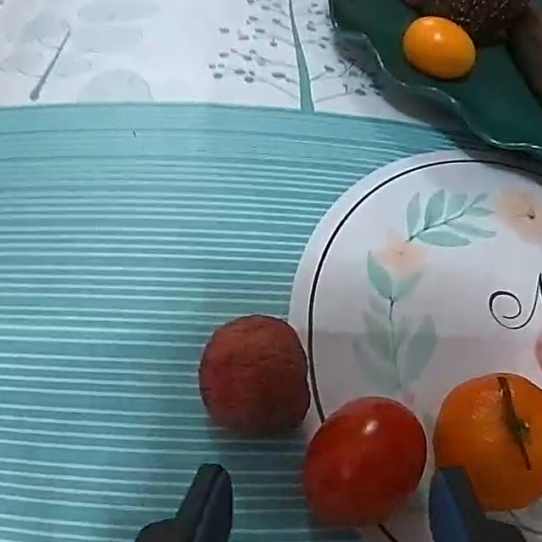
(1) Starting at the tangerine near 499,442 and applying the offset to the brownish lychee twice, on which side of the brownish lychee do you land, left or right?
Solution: Left.
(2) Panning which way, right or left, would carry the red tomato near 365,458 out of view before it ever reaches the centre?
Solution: Left.
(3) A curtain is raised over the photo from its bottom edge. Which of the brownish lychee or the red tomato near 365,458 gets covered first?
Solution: The red tomato.
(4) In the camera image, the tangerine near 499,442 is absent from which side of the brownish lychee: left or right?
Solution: Left.
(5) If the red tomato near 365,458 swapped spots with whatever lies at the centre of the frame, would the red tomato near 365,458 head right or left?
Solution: Left.
